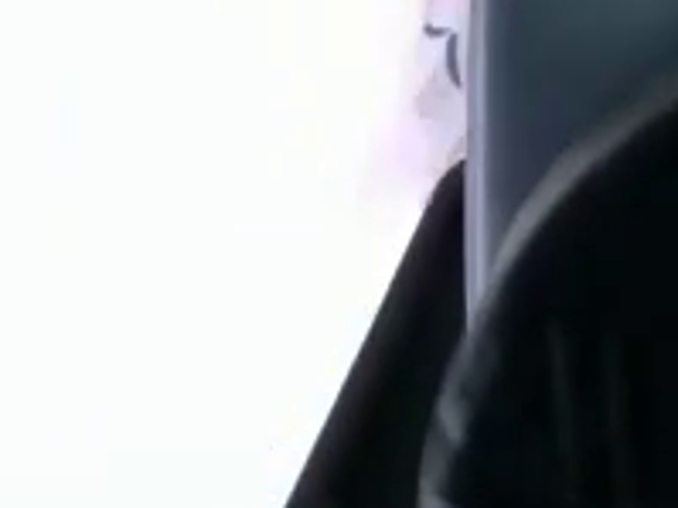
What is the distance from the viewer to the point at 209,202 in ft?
0.60

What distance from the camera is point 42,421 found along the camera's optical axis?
167 mm

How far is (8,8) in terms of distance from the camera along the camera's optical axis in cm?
14.4

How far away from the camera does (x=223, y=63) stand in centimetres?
17.0

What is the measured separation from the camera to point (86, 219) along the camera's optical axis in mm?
166

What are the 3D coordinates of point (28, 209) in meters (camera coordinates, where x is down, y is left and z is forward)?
(-0.006, 0.039, 0.158)

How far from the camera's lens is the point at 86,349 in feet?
0.56

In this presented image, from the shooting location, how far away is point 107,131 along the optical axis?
0.532ft

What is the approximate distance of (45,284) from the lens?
163mm

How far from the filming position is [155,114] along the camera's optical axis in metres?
0.17
